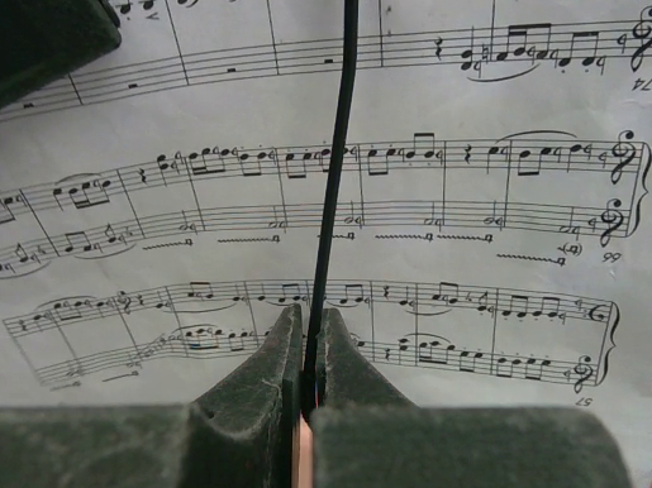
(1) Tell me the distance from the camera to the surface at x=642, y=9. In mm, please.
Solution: 111 mm
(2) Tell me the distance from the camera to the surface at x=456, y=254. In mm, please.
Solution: 149 mm
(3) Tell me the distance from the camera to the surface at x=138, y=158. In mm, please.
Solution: 155 mm
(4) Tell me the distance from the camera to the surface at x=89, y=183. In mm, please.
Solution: 161 mm
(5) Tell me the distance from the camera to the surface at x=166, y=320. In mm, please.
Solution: 181 mm
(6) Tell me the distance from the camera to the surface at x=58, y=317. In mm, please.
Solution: 189 mm
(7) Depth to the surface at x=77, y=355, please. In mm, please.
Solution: 196 mm
